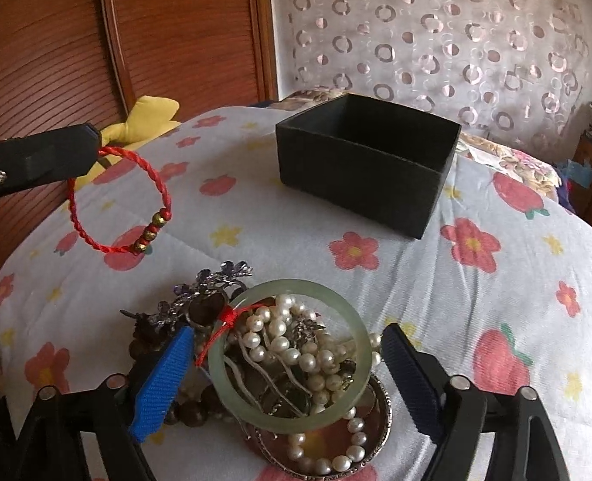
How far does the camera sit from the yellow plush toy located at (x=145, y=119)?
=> About 54.0 centimetres from the camera.
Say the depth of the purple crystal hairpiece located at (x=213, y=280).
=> The purple crystal hairpiece located at (x=213, y=280) sits about 13.5 centimetres away.
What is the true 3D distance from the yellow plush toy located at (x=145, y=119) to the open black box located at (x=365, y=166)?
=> Roughly 61.3 centimetres.
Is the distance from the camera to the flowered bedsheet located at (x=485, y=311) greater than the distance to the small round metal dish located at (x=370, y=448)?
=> Yes
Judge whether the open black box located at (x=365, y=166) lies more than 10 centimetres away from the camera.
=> Yes
